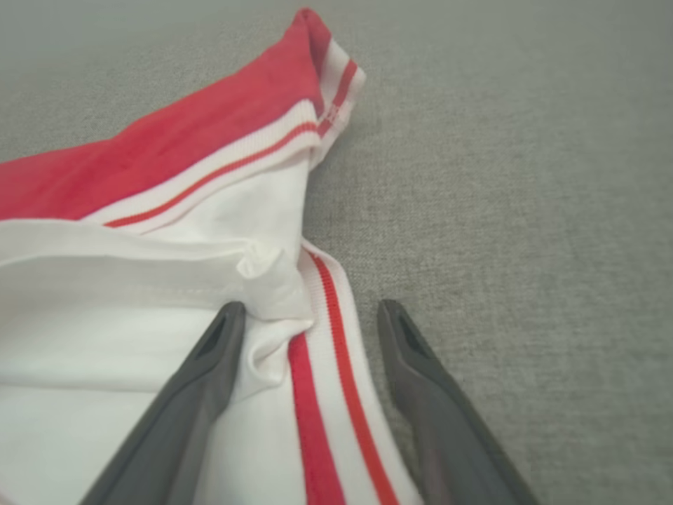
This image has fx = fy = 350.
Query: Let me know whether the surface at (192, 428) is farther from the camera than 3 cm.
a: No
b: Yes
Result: b
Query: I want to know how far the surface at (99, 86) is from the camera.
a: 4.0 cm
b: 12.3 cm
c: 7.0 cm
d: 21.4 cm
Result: d
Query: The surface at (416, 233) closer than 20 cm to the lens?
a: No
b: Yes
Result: b
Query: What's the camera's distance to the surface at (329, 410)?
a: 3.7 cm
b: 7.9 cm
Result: b
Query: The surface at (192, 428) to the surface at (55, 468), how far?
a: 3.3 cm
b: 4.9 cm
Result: b
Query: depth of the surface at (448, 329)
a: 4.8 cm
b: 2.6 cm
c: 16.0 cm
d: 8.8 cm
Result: d
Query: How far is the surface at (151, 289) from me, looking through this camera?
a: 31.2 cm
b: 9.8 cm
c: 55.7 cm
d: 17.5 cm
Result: b
